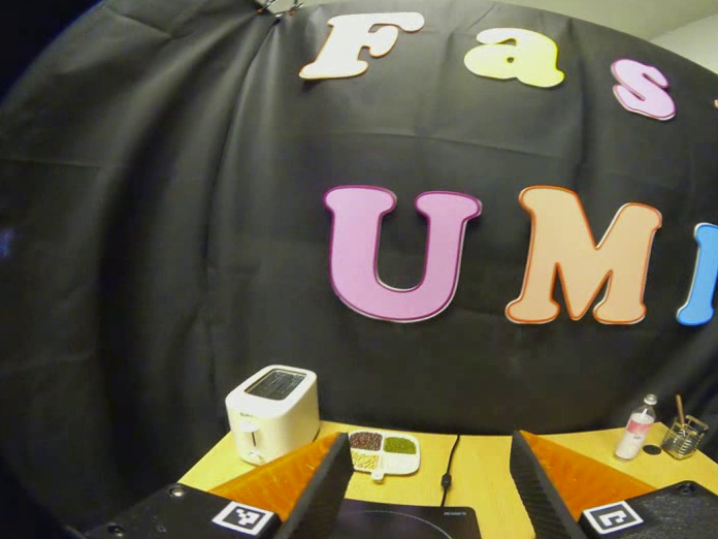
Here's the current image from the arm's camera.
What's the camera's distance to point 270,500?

Around 8.0 cm.

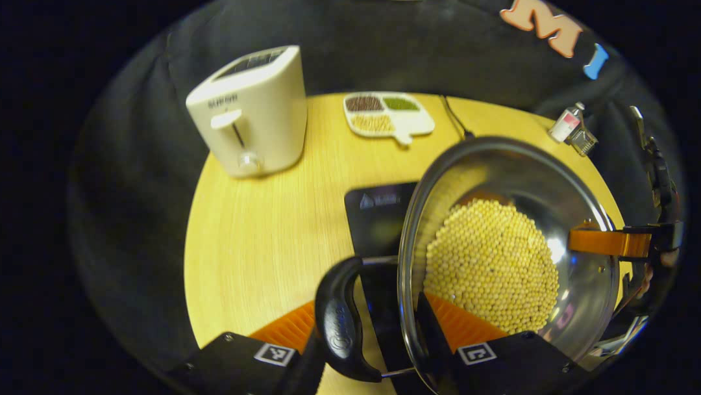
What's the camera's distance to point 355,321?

Around 9.2 cm.

